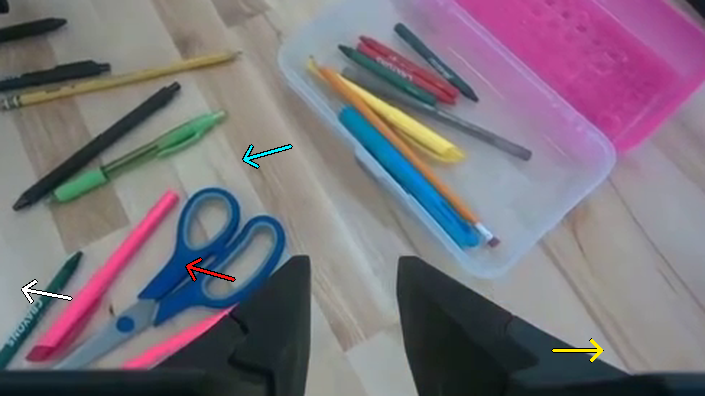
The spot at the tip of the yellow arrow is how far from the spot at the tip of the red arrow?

278 mm.

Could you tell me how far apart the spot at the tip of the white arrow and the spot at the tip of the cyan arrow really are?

172 mm.

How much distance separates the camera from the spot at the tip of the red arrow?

302 mm.

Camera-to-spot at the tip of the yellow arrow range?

323 mm.

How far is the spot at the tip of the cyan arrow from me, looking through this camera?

338 mm.

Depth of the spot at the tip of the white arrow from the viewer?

292 mm.

